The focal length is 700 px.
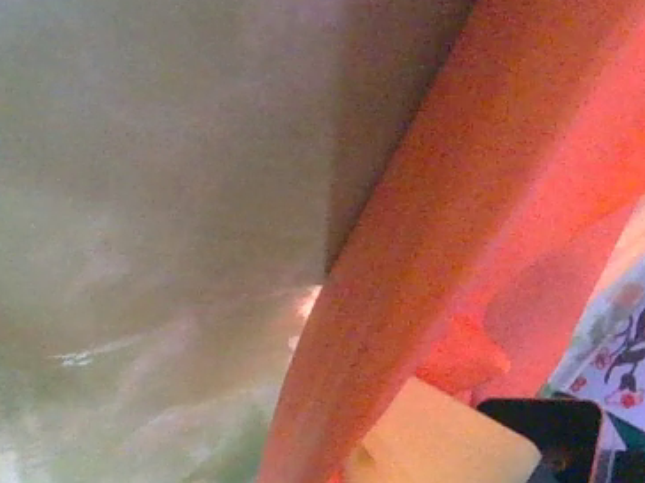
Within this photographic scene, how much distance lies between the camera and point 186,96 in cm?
8.2

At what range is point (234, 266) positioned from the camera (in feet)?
0.368

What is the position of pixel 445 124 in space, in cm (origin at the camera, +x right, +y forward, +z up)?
(2.0, 11.7, 1.9)

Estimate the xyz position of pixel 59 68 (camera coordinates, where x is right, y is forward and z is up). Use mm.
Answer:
(-26, 67, 17)

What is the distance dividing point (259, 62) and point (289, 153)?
0.019 m

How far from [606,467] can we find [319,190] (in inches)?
5.55

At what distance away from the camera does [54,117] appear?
70 mm

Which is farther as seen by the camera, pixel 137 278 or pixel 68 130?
pixel 137 278

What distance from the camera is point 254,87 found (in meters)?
0.090

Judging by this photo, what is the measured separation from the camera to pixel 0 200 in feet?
0.230

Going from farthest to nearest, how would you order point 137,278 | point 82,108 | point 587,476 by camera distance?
1. point 587,476
2. point 137,278
3. point 82,108

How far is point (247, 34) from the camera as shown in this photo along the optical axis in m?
0.083

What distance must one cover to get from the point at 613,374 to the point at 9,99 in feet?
2.242

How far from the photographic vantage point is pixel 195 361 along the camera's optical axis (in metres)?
0.122

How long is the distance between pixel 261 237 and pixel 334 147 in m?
0.018

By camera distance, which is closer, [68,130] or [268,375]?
[68,130]

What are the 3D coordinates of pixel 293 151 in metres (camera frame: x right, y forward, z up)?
(-0.005, 0.104, 0.013)

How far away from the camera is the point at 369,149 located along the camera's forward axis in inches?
4.77

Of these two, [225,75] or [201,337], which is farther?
[201,337]

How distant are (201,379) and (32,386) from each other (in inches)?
1.56

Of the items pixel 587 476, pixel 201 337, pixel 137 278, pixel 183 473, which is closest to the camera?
pixel 137 278

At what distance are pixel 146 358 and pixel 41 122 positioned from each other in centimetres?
5.1

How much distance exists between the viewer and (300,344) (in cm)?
14.2
